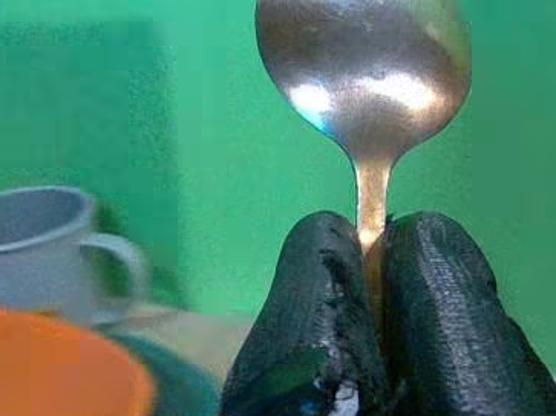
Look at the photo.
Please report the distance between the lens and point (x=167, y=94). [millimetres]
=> 361mm
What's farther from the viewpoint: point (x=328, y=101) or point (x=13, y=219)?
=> point (x=13, y=219)
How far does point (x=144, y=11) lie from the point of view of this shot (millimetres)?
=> 346mm
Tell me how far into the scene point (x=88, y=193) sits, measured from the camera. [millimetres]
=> 390mm
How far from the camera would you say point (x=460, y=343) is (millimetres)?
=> 64mm
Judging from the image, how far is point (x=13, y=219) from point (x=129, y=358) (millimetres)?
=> 181mm
